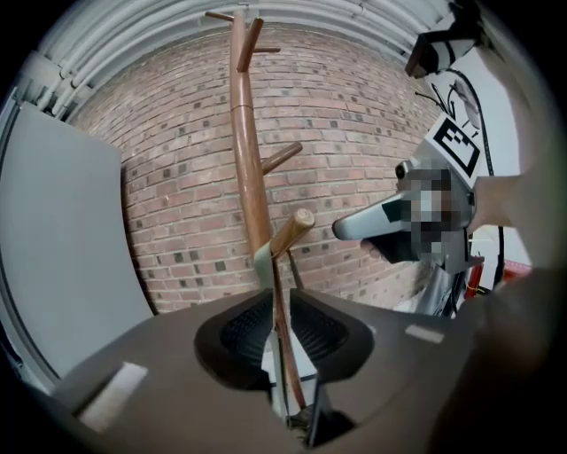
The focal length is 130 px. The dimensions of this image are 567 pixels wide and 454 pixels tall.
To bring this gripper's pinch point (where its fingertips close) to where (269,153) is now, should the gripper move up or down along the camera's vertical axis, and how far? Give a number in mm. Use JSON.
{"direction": "up", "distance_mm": 325}

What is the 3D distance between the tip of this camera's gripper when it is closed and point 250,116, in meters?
0.206

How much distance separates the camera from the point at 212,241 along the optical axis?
47.3 cm

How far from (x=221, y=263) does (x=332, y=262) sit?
1.507ft

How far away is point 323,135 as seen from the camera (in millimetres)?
482

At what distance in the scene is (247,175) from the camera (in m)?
0.149

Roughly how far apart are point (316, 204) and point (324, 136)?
11.49 inches

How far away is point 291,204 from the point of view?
497 mm

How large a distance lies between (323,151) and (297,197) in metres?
0.226

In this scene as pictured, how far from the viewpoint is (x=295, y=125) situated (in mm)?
464

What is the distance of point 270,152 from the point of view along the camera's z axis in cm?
46.5

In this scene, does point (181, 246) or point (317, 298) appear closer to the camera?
point (317, 298)

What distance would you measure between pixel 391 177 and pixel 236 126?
0.740 m

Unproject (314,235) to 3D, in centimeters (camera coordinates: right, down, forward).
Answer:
(12.9, 3.8, 52.4)

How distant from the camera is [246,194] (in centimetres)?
15.1

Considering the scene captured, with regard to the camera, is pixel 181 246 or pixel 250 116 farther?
pixel 181 246

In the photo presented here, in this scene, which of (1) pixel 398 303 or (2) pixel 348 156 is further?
(1) pixel 398 303

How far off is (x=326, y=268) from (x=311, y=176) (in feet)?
1.279

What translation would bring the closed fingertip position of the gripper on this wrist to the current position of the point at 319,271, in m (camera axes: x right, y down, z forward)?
(0.149, 0.144, 0.435)

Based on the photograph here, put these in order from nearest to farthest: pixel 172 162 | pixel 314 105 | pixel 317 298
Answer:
pixel 317 298 < pixel 172 162 < pixel 314 105

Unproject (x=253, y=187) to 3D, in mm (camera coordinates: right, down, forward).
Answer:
(-34, -45, 151)

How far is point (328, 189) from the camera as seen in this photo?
509 mm

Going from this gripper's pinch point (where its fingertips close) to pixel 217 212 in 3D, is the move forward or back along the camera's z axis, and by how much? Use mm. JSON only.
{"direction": "forward", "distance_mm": 355}

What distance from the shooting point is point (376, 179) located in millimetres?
534

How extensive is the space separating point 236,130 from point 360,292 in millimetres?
791

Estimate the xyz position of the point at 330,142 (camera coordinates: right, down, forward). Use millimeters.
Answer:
(202, -352, 489)

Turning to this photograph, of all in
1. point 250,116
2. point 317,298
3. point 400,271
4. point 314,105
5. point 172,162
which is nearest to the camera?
point 317,298
